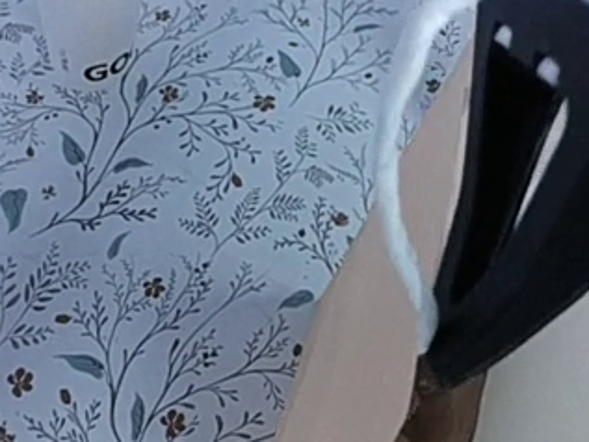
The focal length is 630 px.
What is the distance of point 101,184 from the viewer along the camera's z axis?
429 mm

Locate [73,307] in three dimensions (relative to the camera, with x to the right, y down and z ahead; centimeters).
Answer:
(-14.0, 5.3, 38.1)

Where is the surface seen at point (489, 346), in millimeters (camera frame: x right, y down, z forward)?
(34, 22, 105)

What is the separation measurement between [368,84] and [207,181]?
0.18 m

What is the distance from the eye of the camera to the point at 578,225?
84 mm

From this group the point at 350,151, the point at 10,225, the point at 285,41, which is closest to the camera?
the point at 10,225

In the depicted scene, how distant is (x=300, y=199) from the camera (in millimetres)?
459

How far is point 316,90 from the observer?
1.699 feet

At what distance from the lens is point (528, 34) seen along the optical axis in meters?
0.10

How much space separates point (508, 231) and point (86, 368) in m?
0.31

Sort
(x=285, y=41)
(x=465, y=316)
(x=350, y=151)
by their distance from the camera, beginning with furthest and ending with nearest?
1. (x=285, y=41)
2. (x=350, y=151)
3. (x=465, y=316)

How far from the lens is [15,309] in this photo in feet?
1.22

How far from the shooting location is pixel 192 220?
1.413 ft

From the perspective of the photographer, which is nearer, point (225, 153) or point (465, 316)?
point (465, 316)

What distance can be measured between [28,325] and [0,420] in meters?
0.06

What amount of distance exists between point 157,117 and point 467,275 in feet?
1.27

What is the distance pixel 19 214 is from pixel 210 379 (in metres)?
0.17

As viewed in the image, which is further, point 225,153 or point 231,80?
point 231,80

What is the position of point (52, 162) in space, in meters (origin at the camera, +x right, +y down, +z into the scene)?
(-0.173, -0.041, 0.429)

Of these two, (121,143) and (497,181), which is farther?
(121,143)

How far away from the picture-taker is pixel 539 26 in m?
0.10

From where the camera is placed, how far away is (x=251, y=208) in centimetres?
44.6

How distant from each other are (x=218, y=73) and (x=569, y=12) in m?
0.44
